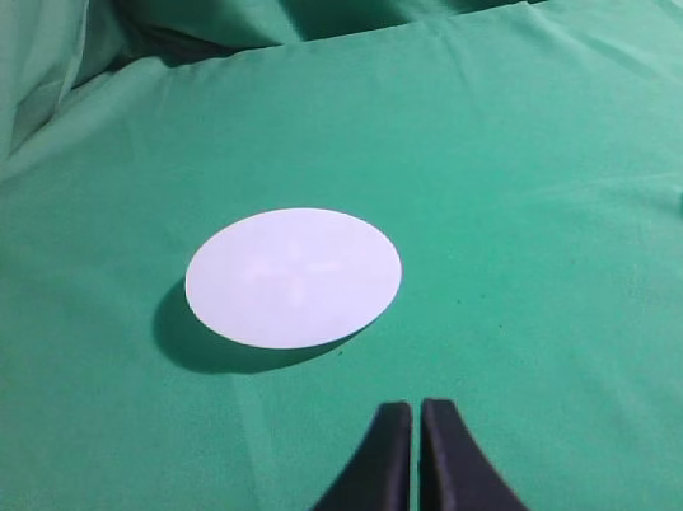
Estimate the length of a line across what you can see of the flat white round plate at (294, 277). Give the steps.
Real size: about 11.9 cm
Edges: (184, 285), (403, 271)
Size in pixels = sqrt((403 - 184)^2 + (285 - 271)^2) = 219 px
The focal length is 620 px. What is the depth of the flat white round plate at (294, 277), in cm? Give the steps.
Depth = focal length * real size / size in pixels = 620 * 11.9 / 219 = 33.7 cm
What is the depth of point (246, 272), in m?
0.352
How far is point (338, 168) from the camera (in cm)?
45.0
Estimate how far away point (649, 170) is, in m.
0.400
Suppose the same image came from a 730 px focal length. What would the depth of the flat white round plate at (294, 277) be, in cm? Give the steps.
Depth = focal length * real size / size in pixels = 730 * 11.9 / 219 = 39.7 cm
